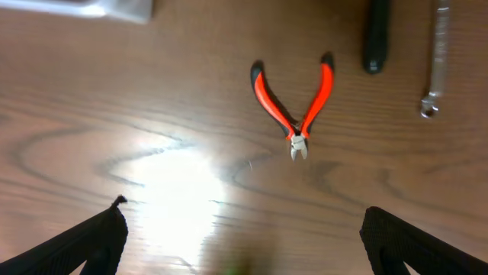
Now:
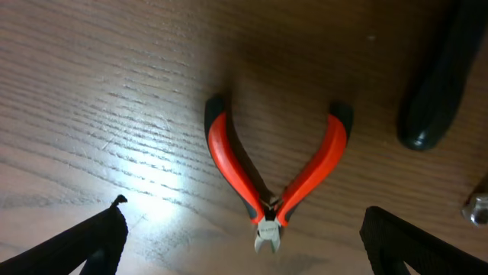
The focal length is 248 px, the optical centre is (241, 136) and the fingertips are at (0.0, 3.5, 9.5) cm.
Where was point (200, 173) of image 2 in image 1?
[249, 115]
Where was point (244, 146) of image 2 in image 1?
[274, 93]
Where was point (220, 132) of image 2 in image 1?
[261, 86]
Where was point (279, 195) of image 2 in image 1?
[300, 121]
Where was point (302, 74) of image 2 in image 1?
[301, 44]
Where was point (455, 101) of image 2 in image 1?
[385, 42]
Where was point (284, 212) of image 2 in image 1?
[305, 127]
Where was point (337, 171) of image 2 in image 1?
[332, 99]
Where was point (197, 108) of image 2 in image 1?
[244, 75]
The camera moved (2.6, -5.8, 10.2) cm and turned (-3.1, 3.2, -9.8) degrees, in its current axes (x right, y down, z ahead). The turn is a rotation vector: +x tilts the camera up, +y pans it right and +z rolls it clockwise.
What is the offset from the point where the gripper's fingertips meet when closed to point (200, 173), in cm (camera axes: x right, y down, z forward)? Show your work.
Match in image 1: (249, 115)
Lens distortion: small
With the camera's turn undone = (249, 115) rotated by (3.1, -3.2, 9.8) degrees = (240, 102)
Parallax in y = 102 - 173 = -71 px
Pixels from centre = 102 - 136 = -34 px
Depth = (focal length * move down - pixels from centre * move ahead) / parallax = (248 * (-5.8) - (-34) * 10.2) / (-71) = (-1438.4 - (-346.8)) / (-71) = -1091.6 / (-71) = 15.4 cm
Right of the camera = (x - centre x) * depth / focal length = (200 - 241) * 15.4 / 248 = -2.5 cm
Down from the camera = (y - centre y) * depth / focal length = (173 - 136) * 15.4 / 248 = 2.3 cm
Offset = (right, down, depth) - fingertips = (-2.5, 2.3, 15.4) - (0.0, 3.5, 9.5) = (-2.5, -1.2, 5.9) cm
Between the fingers? no
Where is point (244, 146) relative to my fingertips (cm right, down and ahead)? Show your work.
Match in image 1: (274, 93)
Lens distortion: small
With the camera's turn undone = (274, 93) rotated by (3.1, -3.2, 9.8) degrees = (268, 85)
Parallax in y = 85 - 146 = -61 px
Pixels from centre = 85 - 136 = -51 px
Depth = (focal length * move down - pixels from centre * move ahead) / parallax = (248 * (-5.8) - (-51) * 10.2) / (-61) = (-1438.4 - (-520.2)) / (-61) = -918.2 / (-61) = 15.1 cm
Right of the camera = (x - centre x) * depth / focal length = (244 - 241) * 15.1 / 248 = 0.2 cm
Down from the camera = (y - centre y) * depth / focal length = (146 - 136) * 15.1 / 248 = 0.6 cm
Offset = (right, down, depth) - fingertips = (0.2, 0.6, 15.1) - (0.0, 3.5, 9.5) = (0.2, -2.9, 5.6) cm
Between the fingers? no
